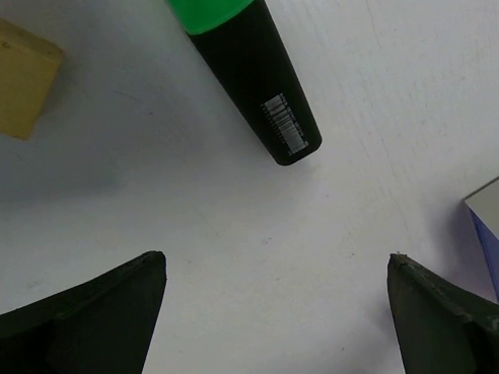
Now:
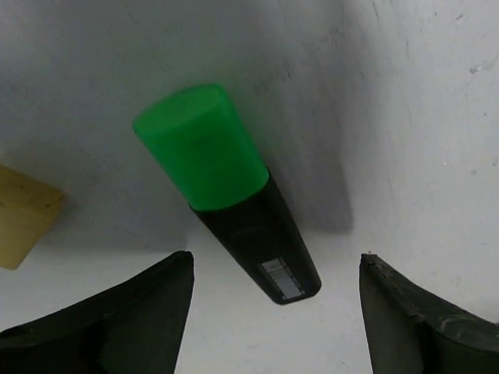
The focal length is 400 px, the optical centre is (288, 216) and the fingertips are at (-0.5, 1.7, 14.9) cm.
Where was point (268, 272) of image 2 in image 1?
[271, 114]
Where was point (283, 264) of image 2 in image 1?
[284, 102]
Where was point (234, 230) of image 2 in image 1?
[232, 57]
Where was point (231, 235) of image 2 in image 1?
[230, 65]
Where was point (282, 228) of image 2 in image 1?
[278, 55]
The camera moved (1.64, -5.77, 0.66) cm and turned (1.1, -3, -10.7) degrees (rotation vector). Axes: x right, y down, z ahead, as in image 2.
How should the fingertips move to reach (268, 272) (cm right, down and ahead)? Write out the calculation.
In image 1: (271, 114)
Lens distortion: small
Corrected for the turn = (271, 114) rotated by (-1.1, 3, 10.7) degrees = (310, 123)
Shift in y = 123 - 272 = -149 px
Pixels from centre = 123 - 216 = -93 px
Depth = (focal length * move down - pixels from centre * move ahead) / shift = (400 * (-5.77) - (-93) * 0.66) / (-149) = (-2308 - (-61.38)) / (-149) = -2246.62 / (-149) = 15.1 cm
Right of the camera = (x - centre x) * depth / focal length = (268 - 288) * 15.1 / 400 = -0.8 cm
Down from the camera = (y - centre y) * depth / focal length = (272 - 216) * 15.1 / 400 = 2.1 cm
Offset = (right, down, depth) - fingertips = (-0.8, 2.1, 15.1) - (-0.5, 1.7, 14.9) = (-0.3, 0.4, 0.2) cm
If I closed now, would that point be between the fingertips? yes
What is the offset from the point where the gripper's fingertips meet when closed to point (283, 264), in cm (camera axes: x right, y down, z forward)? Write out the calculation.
In image 1: (284, 102)
Lens distortion: small
Corrected for the turn = (284, 102) rotated by (-1.1, 3, 10.7) degrees = (325, 113)
Shift in y = 113 - 264 = -151 px
Pixels from centre = 113 - 216 = -103 px
Depth = (focal length * move down - pixels from centre * move ahead) / shift = (400 * (-5.77) - (-103) * 0.66) / (-151) = (-2308 - (-67.98)) / (-151) = -2240.02 / (-151) = 14.8 cm
Right of the camera = (x - centre x) * depth / focal length = (283 - 288) * 14.8 / 400 = -0.2 cm
Down from the camera = (y - centre y) * depth / focal length = (264 - 216) * 14.8 / 400 = 1.8 cm
Offset = (right, down, depth) - fingertips = (-0.2, 1.8, 14.8) - (-0.5, 1.7, 14.9) = (0.3, 0.1, -0.1) cm
If I closed now, would that point be between the fingertips? yes
